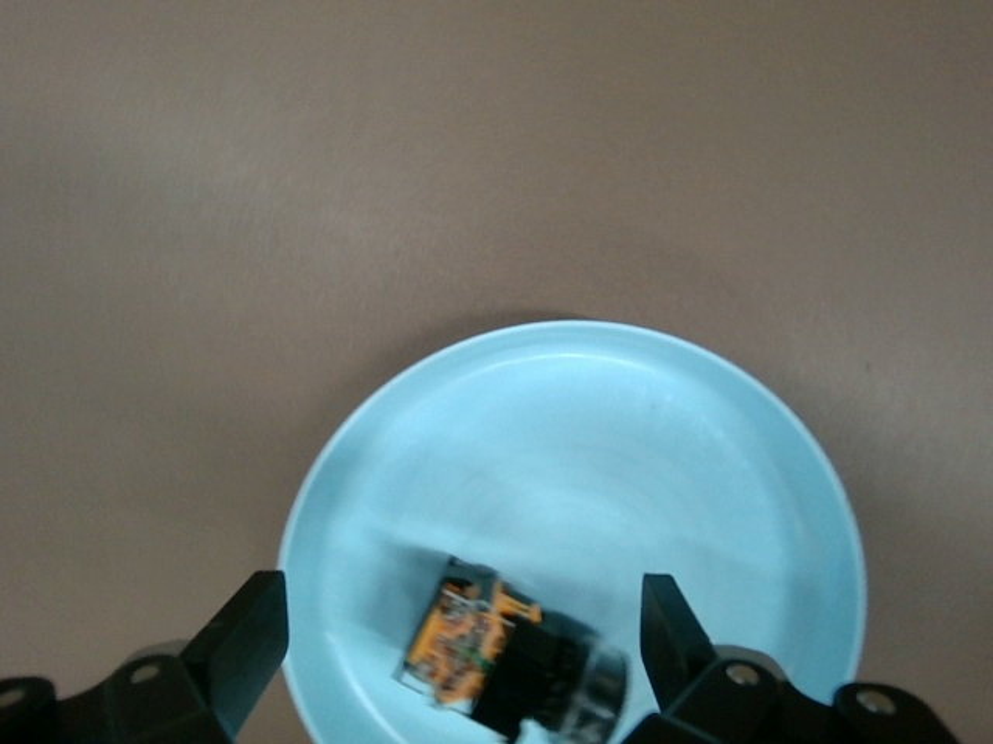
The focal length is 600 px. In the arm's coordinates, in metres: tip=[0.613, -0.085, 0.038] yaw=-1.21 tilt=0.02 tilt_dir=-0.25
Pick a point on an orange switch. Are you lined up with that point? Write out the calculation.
Orange switch: at (505, 664)
Where the gripper would land: (469, 555)
Offset right in the image: about 0.011 m
Offset up in the image: about -0.025 m
Image right, in the arm's axes = (cos(yaw), sin(yaw)) = (cos(-1.21), sin(-1.21)) = (0.353, -0.936)
Image up, in the arm's axes = (-sin(yaw), cos(yaw)) = (0.936, 0.353)
Move = offset right * image right + offset up * image up = 0.011 * (0.353, -0.936) + (-0.025) * (0.936, 0.353) = (-0.020, -0.019) m
New position = tip + move = (0.613, -0.085) + (-0.020, -0.019) = (0.593, -0.104) m
Length of the move = sqrt((-0.020)^2 + (-0.019)^2) = 0.028 m
Lined up (within 0.02 m)? 0.028 >= 0.02, so no
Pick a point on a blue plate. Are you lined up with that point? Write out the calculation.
Blue plate: at (730, 465)
Where the gripper would land: (469, 555)
Offset right in the image: about 0.087 m
Offset up in the image: about 0.029 m
Image right, in the arm's axes = (cos(yaw), sin(yaw)) = (cos(-1.21), sin(-1.21)) = (0.353, -0.936)
Image up, in the arm's axes = (-sin(yaw), cos(yaw)) = (0.936, 0.353)
Move = offset right * image right + offset up * image up = 0.087 * (0.353, -0.936) + 0.029 * (0.936, 0.353) = (0.058, -0.071) m
New position = tip + move = (0.613, -0.085) + (0.058, -0.071) = (0.671, -0.156) m
Length of the move = sqrt(0.058^2 + (-0.071)^2) = 0.092 m
Lined up (within 0.02 m)? 0.092 >= 0.02, so no
